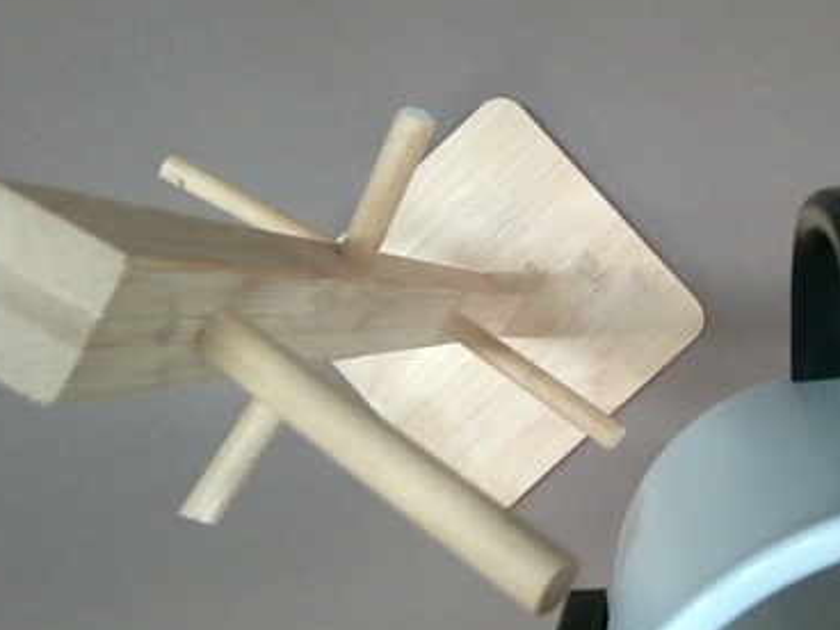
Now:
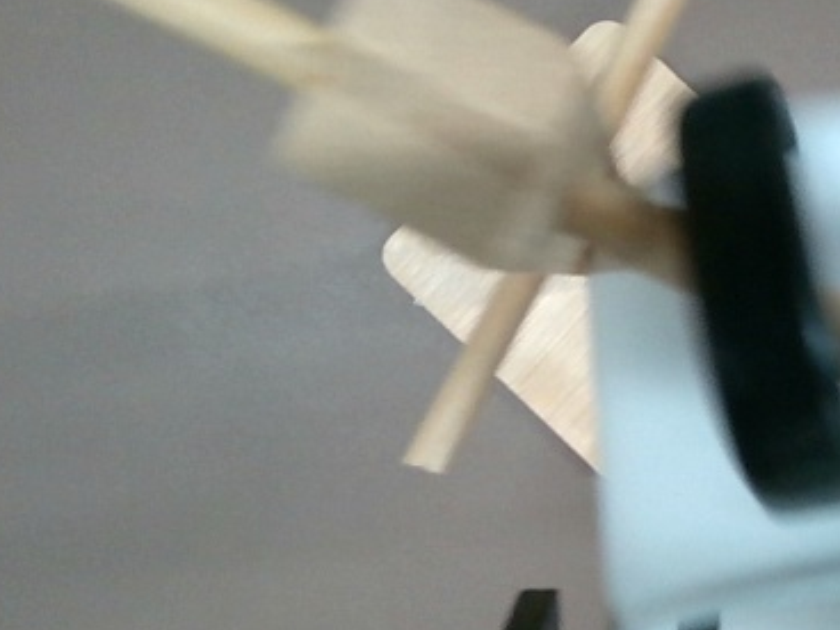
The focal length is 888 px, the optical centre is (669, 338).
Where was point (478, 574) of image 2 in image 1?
[356, 597]
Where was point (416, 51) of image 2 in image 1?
[4, 247]
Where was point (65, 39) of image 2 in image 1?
[14, 85]
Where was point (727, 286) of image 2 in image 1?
moved
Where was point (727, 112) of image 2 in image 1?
moved
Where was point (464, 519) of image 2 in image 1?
[346, 545]
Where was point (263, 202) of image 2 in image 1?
hidden
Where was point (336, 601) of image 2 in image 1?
[224, 613]
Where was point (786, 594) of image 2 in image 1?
moved
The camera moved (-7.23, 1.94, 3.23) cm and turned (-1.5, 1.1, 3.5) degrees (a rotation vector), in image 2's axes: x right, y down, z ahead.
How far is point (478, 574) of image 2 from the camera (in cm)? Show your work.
Same point in image 1: (356, 597)
Lens distortion: small
Without the rotation = (356, 597) rotated by (1.5, -1.1, -3.5) degrees = (355, 593)
Parallax in x = 355 − 478 = -123 px
Pixels from centre = 355 − 669 = -314 px
Depth = (focal length × move right − pixels from centre × move ahead) ÷ parallax = (888 × (-7.23) − (-314) × 3.23) ÷ (-123) = (-6420.24 − (-1014.22)) ÷ (-123) = -5406.02 ÷ (-123) = 44.0 cm
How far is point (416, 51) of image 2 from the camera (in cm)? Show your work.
Same point in image 1: (4, 247)
Lens distortion: small
Without the rotation = (4, 247) rotated by (1.5, -1.1, -3.5) degrees = (-30, 264)
Parallax in x = -30 − 416 = -446 px
Pixels from centre = -30 − 669 = -699 px
Depth = (focal length × move right − pixels from centre × move ahead) ÷ parallax = (888 × (-7.23) − (-699) × 3.23) ÷ (-446) = (-6420.24 − (-2257.77)) ÷ (-446) = -4162.47 ÷ (-446) = 9.3 cm
